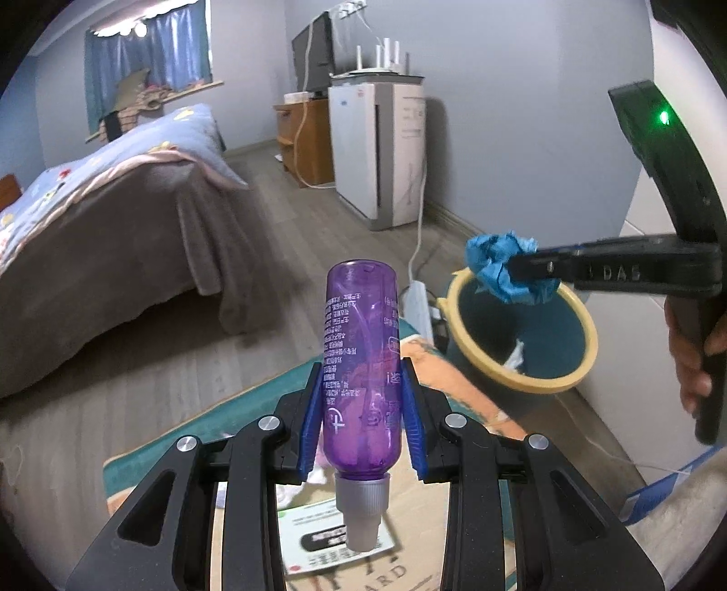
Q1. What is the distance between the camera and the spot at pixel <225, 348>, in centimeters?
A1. Approx. 66.8 centimeters

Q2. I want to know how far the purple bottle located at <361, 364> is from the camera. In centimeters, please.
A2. Approx. 10.5 centimeters

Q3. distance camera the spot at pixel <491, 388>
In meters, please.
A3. Approx. 0.344 meters

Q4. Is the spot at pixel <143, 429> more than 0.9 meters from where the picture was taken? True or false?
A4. False

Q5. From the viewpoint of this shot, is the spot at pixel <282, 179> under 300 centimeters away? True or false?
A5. True

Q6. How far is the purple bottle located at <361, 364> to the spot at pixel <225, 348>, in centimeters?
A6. Approx. 68.1 centimeters

